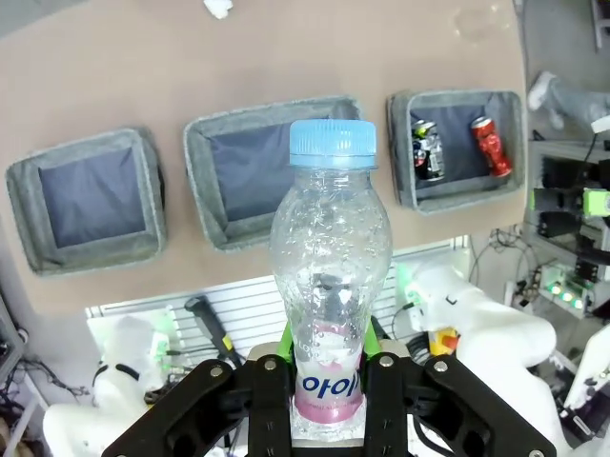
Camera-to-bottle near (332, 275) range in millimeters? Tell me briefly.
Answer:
About 103 mm.
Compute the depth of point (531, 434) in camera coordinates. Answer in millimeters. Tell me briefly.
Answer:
69 mm.
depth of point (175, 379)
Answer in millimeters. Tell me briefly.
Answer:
Around 833 mm.
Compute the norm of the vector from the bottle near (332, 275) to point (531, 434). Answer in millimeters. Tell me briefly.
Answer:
Looks like 76 mm.
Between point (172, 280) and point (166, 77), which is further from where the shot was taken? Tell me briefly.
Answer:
Point (172, 280), by depth.
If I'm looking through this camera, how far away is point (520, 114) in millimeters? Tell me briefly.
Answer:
It's 594 mm away.
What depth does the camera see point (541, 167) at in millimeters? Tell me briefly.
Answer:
Looks like 1613 mm.
